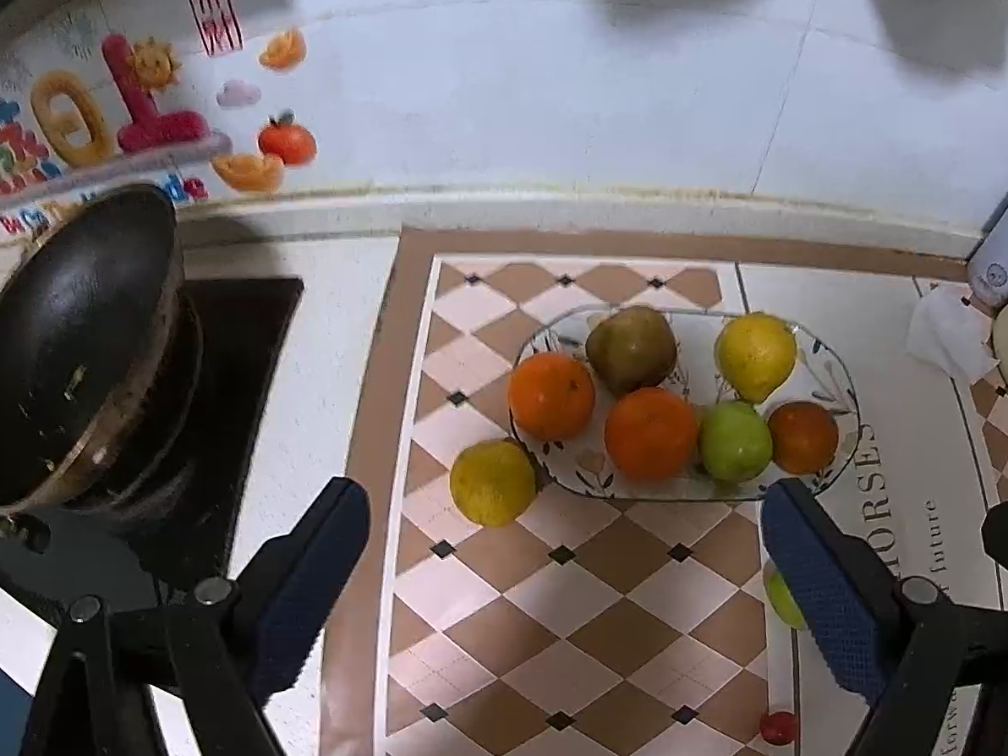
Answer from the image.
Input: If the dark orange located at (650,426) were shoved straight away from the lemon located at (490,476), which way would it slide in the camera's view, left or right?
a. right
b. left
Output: a
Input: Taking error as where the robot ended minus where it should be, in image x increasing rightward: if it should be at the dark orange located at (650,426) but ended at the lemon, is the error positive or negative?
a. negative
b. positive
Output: a
